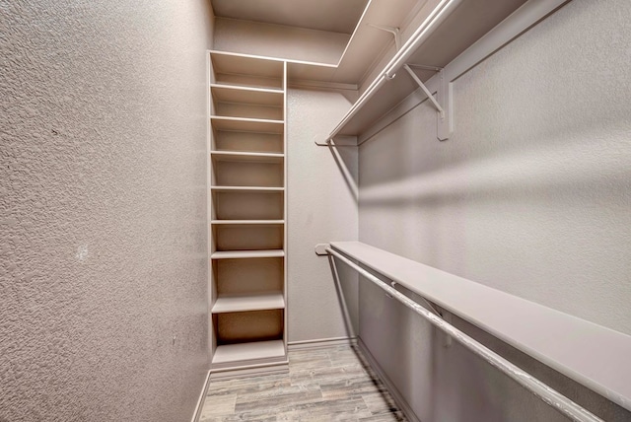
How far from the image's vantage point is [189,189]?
133cm

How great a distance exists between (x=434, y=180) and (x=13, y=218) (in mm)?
1290

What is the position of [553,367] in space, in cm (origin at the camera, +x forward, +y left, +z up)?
(43, -41, -27)

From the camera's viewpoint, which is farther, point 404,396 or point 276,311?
point 276,311

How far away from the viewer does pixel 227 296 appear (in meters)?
1.99

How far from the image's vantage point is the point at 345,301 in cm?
221

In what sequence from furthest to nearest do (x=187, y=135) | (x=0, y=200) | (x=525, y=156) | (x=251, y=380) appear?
(x=251, y=380) > (x=187, y=135) > (x=525, y=156) > (x=0, y=200)

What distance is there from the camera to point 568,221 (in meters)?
0.65

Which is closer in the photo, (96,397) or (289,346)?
(96,397)

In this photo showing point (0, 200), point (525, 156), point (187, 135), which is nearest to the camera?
point (0, 200)

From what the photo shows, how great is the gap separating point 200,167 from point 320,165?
0.97 m

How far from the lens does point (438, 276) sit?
3.25 feet

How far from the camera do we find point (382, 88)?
3.89 ft

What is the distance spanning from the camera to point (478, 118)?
0.93 metres

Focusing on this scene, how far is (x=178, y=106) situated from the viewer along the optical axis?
1.17 meters

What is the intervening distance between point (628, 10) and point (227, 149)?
2.02m

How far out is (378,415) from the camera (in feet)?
4.68

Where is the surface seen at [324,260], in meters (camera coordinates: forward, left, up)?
(2.18, -0.08, -0.43)

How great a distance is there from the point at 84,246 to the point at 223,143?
5.25ft

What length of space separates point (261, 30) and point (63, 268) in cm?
219

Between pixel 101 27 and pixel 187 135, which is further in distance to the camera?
pixel 187 135

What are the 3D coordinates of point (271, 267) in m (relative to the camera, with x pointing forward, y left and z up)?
(2.12, 0.37, -0.48)

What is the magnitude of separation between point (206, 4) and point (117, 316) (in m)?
1.96
